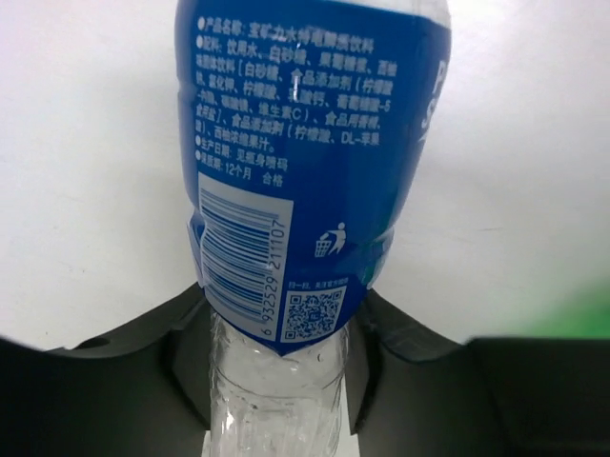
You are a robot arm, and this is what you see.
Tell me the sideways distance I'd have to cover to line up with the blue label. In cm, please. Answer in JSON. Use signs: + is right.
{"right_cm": 0.5}
